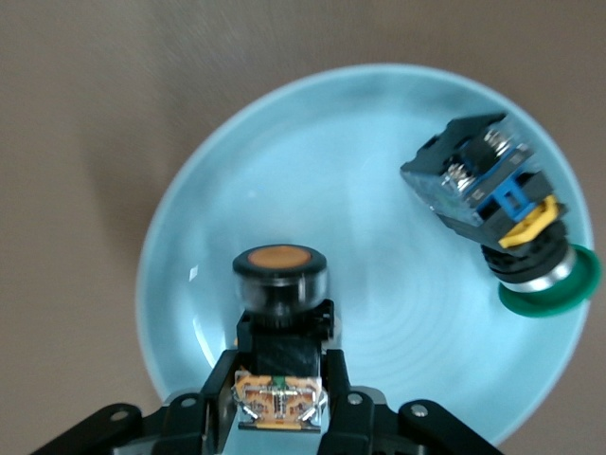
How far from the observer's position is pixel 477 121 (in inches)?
4.95

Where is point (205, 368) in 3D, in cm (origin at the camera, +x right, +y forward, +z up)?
(-4.5, 16.4, -6.1)

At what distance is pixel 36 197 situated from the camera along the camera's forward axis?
141 mm

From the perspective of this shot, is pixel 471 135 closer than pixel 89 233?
Yes

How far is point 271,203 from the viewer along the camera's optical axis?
14.9 centimetres

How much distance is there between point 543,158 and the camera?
15.3 centimetres

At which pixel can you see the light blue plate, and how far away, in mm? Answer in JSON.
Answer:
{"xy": [379, 171], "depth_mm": 151}

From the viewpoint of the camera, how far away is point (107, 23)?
0.13m

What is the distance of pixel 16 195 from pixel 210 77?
0.288 ft

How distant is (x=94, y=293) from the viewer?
0.15 meters

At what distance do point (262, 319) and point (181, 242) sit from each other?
0.04m

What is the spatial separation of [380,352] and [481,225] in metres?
0.08

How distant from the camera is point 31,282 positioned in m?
0.15

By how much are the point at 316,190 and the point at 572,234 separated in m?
0.11

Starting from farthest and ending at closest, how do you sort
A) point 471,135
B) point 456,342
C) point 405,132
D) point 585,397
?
point 585,397 → point 456,342 → point 405,132 → point 471,135

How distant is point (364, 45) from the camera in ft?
0.46

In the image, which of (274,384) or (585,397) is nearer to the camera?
(274,384)

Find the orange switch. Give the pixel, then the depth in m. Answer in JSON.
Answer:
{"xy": [279, 269], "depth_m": 0.131}

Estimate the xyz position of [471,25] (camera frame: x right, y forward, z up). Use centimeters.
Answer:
(6.4, 14.2, 8.1)
